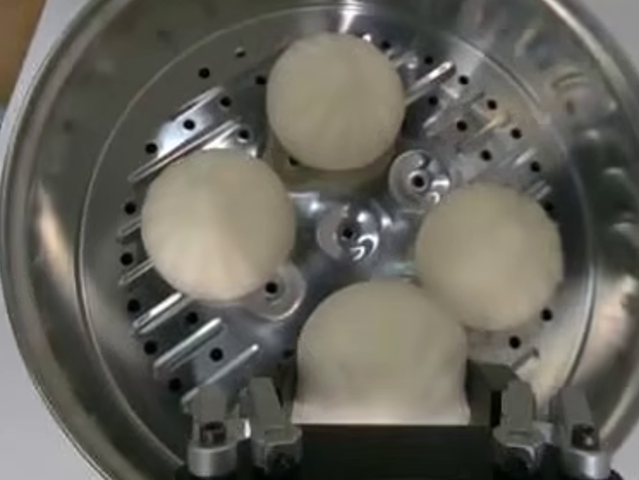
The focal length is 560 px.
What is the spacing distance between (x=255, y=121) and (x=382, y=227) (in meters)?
0.096

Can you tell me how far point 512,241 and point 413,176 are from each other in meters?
0.079

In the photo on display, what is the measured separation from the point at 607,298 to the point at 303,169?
0.179 m

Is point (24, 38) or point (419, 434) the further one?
point (24, 38)

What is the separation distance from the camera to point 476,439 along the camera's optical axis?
0.158 meters

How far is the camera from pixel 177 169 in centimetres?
27.8

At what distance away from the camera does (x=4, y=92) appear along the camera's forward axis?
128.7cm

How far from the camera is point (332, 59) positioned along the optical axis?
290 millimetres

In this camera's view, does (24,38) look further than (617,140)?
Yes

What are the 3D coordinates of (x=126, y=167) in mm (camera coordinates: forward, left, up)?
(317, 106, 40)

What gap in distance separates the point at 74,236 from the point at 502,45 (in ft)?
0.849

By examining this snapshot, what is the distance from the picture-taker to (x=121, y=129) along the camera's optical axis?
31.8 cm

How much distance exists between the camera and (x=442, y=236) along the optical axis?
0.279m

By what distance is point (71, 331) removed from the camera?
26.6 centimetres

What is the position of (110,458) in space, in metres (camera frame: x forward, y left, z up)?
(0.216, 0.078, -0.082)

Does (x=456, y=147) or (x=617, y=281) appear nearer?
(x=617, y=281)

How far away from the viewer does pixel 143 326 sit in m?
0.297
